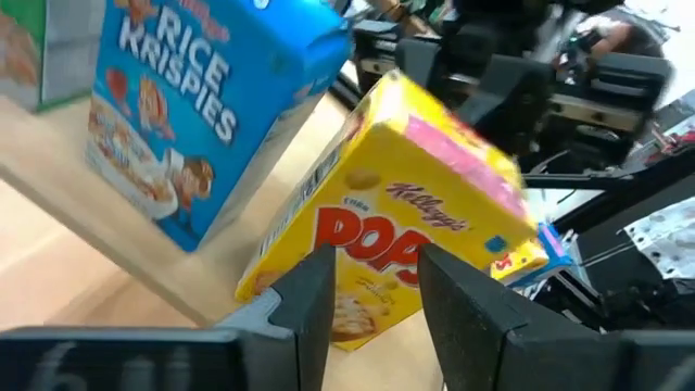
- finger-to-blue box seen at (218, 68) gap: 3.3 inches.
- the green box seen at (49, 27) side relative to gripper (left/right): Left.
- fingertips → the yellow cereal box seen at (411, 185): 1.1 inches.
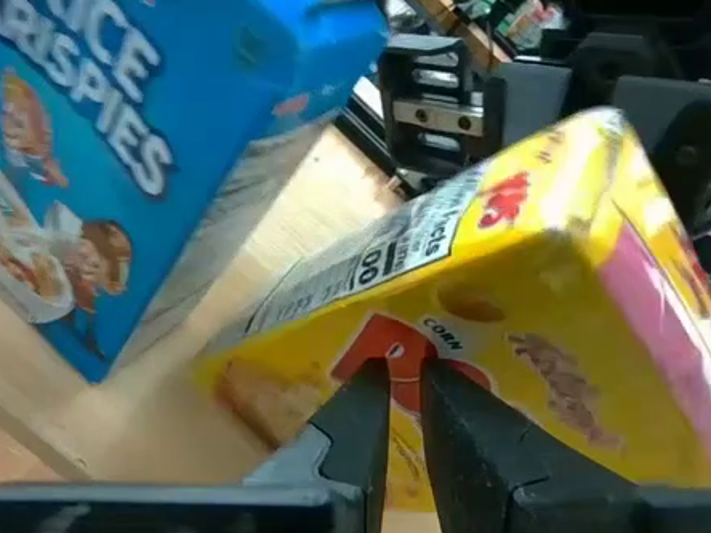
- finger-to-yellow cereal box seen at (526, 279) gap: 1.4 inches.
- the blue box seen at (130, 114) side relative to gripper (left/right): Left.
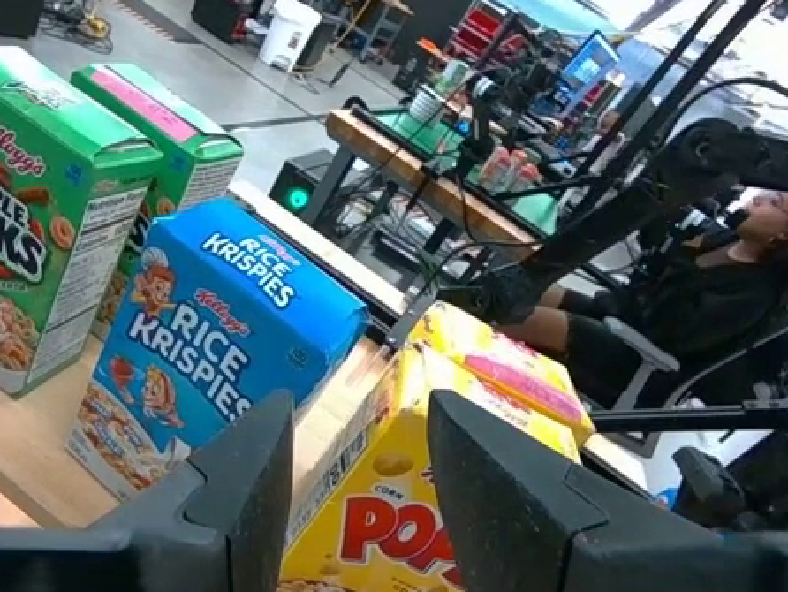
- finger-to-green box seen at (36, 168) gap: 6.5 inches.
- the blue box seen at (239, 324) side relative to gripper (left/right): Left.
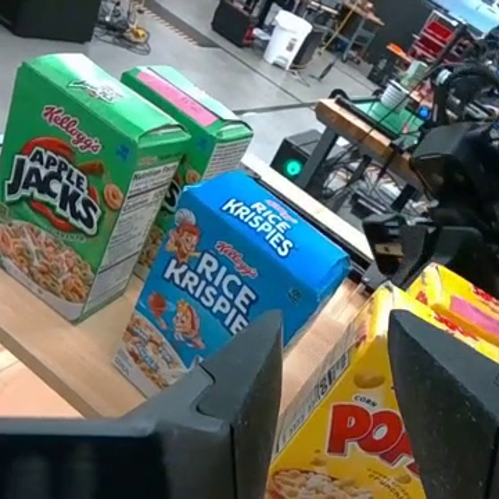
- finger-to-green box seen at (93, 146) gap: 6.4 inches.
- the yellow cereal box seen at (487, 319) side relative to gripper (left/right): Right.
